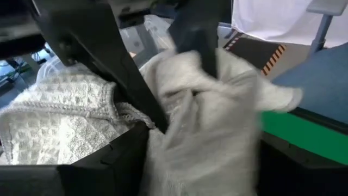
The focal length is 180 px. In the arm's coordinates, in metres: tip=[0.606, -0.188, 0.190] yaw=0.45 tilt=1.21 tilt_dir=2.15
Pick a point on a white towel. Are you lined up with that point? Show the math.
White towel: pixel (162, 143)
Where the gripper would land, going straight down: (191, 130)
Error right in the picture ~ -0.010 m
Error up in the picture ~ -0.019 m
Picture right, in the arm's axes = (cos(yaw), sin(yaw)) = (cos(0.45), sin(0.45)) = (0.900, 0.435)
Picture up, in the arm's axes = (-sin(yaw), cos(yaw)) = (-0.435, 0.900)
Move = error right * picture right + error up * picture up = -0.010 * (0.900, 0.435) + (-0.019) * (-0.435, 0.900) = (-0.001, -0.021) m
Target = tip + move = (0.606, -0.188) + (-0.001, -0.021) = (0.605, -0.209) m
Distance to move = sqrt((-0.001)**2 + (-0.021)**2) = 0.021 m
Lined up (within 0.02 m)? 0.021 >= 0.02, so no
